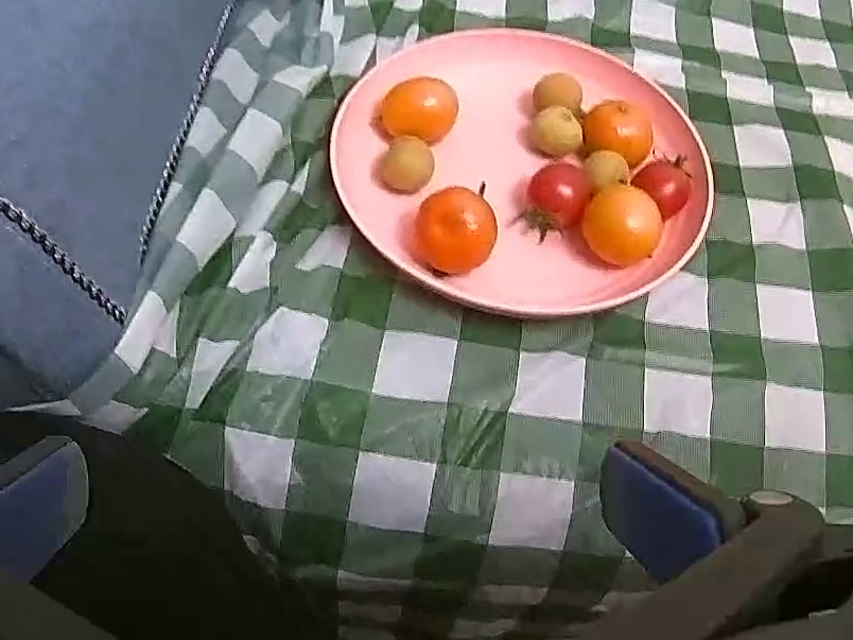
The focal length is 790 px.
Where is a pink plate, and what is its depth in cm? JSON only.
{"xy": [489, 70], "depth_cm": 44.8}
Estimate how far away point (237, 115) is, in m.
0.405
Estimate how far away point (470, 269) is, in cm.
36.0
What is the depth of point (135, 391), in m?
0.314
